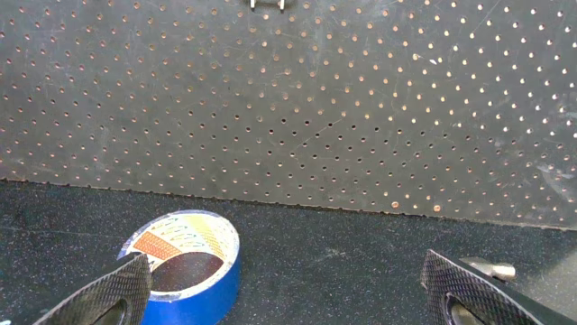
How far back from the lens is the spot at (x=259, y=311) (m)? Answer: 0.240
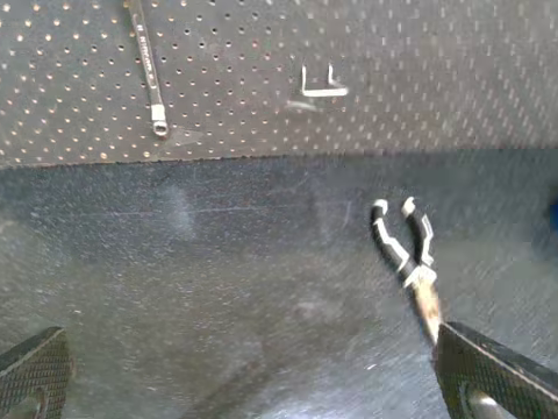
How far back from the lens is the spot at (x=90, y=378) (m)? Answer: 0.318
